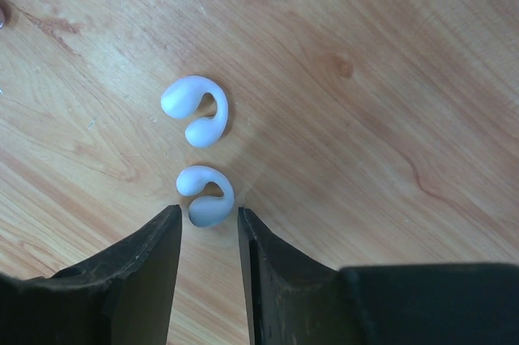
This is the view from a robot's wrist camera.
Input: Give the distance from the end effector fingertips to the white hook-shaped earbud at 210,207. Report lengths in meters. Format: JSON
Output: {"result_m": 0.004}
